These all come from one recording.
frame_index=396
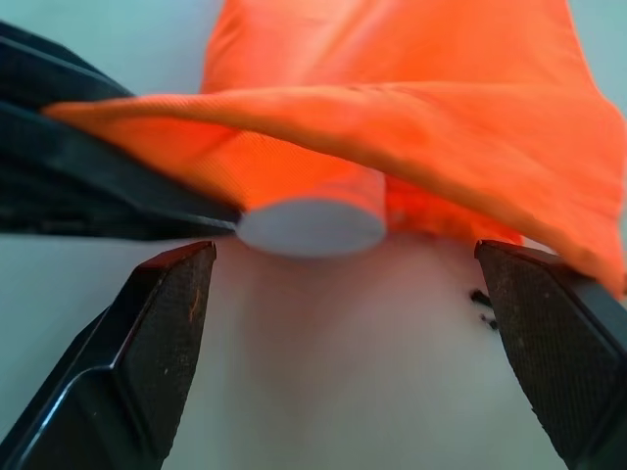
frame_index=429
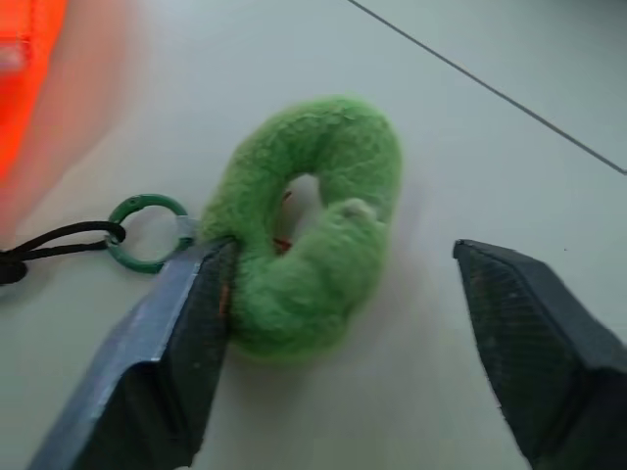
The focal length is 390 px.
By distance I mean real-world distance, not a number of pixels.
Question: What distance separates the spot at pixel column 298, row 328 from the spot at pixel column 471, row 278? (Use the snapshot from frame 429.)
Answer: 4.2 centimeters.

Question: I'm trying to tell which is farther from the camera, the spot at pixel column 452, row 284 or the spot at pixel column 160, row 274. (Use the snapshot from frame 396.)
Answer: The spot at pixel column 452, row 284.

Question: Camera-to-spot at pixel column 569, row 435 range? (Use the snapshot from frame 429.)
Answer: 6.3 centimeters.

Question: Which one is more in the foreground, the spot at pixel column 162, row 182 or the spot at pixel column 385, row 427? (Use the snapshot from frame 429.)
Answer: The spot at pixel column 385, row 427.

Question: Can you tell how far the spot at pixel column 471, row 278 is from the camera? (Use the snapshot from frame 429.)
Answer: 9.1 centimeters.

